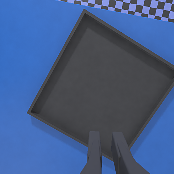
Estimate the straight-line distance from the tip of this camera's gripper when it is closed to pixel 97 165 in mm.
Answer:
49

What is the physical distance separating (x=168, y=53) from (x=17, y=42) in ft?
1.21

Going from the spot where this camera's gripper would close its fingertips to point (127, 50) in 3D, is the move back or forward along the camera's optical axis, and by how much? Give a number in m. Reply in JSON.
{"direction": "forward", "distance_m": 0.228}

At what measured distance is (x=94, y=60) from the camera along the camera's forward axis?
352mm

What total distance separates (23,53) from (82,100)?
0.612ft

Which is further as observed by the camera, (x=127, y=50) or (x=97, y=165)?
(x=127, y=50)

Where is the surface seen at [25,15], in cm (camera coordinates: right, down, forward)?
(-14.6, -17.1, 34.7)

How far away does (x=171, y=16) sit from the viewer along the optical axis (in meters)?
0.93

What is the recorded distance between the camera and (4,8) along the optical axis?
1.139 ft

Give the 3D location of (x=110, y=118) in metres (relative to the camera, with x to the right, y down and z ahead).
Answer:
(0.063, 0.082, 0.372)

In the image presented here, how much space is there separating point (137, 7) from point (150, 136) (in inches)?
34.37

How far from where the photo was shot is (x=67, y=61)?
1.166 ft

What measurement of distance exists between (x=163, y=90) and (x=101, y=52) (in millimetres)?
182

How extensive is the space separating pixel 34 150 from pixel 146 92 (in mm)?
337

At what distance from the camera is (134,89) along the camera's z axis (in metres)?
0.36

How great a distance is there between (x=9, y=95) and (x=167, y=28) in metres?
0.43

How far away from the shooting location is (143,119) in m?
0.37

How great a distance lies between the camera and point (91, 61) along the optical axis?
0.35 metres

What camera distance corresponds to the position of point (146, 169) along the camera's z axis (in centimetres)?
39.2

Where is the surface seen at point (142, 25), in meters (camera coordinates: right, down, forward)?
(0.133, -0.145, 0.337)

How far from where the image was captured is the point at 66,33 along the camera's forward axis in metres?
0.35
